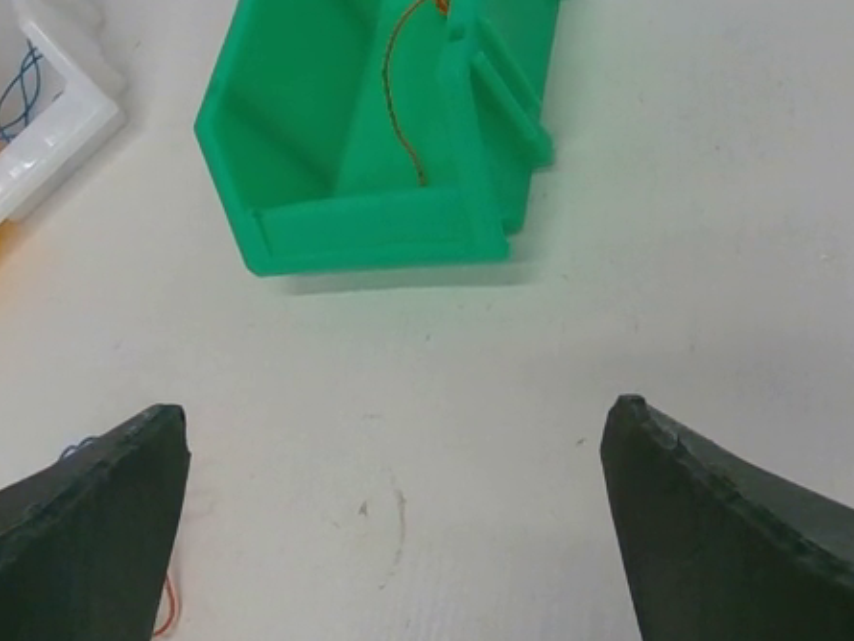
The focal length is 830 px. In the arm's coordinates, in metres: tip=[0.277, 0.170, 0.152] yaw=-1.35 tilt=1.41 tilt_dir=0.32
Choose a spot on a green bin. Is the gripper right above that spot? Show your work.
Green bin: pixel (331, 204)
Going straight down, the gripper lands at: (639, 562)
Offset right in the picture ≈ -0.085 m
Offset up in the picture ≈ 0.137 m
Picture right, in the arm's axes = (cos(yaw), sin(yaw)) = (cos(-1.35), sin(-1.35)) = (0.219, -0.976)
Picture up, in the arm's axes = (-sin(yaw), cos(yaw)) = (0.976, 0.219)
Move = offset right * picture right + offset up * picture up = -0.085 * (0.219, -0.976) + 0.137 * (0.976, 0.219) = (0.115, 0.113) m
New position = tip + move = (0.277, 0.170) + (0.115, 0.113) = (0.392, 0.283) m
Distance to move = sqrt(0.115^2 + 0.113^2) = 0.161 m
Lined up (within 0.02 m)? 0.161 >= 0.02, so no
